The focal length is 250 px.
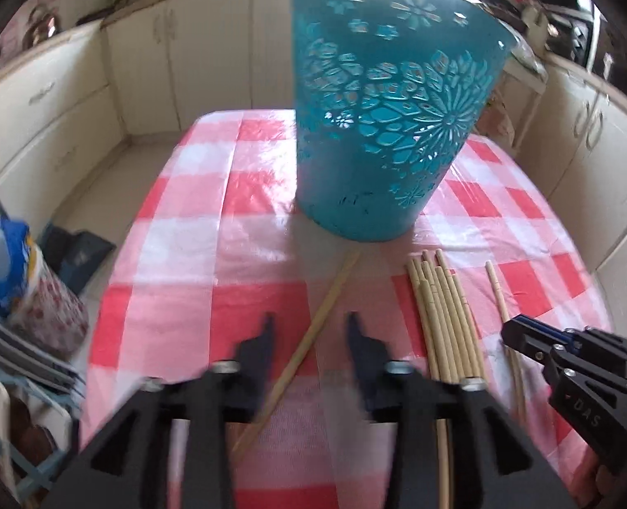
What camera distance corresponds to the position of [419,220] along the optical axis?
203mm

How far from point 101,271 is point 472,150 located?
3.242 ft

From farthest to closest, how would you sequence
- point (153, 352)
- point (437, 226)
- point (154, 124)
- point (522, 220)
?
1. point (154, 124)
2. point (522, 220)
3. point (437, 226)
4. point (153, 352)

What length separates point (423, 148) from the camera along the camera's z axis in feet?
0.329

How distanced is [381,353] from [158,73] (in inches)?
49.17

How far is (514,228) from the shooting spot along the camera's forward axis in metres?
0.217

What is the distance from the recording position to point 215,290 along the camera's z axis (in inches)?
5.64

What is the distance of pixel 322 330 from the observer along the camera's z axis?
13.7 cm

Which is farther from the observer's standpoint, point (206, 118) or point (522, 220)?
point (206, 118)

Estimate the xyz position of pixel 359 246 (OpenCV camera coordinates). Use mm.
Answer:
(32, -6, 177)

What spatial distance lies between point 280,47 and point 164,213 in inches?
34.15

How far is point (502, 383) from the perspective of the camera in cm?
11.8

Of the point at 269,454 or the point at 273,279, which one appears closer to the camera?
the point at 269,454

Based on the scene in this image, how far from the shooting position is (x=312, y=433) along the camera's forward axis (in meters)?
0.101

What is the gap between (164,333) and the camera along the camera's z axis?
0.121 metres

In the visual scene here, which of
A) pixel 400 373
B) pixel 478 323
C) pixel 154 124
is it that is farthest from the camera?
pixel 154 124

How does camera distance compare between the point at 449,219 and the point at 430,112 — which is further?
the point at 449,219

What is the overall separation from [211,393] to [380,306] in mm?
112

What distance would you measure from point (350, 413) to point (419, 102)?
0.145 meters

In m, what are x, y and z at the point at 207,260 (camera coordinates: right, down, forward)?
(-0.069, 0.004, 0.156)

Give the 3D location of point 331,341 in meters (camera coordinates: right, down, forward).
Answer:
(0.010, 0.048, 0.134)

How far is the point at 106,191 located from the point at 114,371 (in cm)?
113.0

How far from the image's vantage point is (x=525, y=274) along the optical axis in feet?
0.587
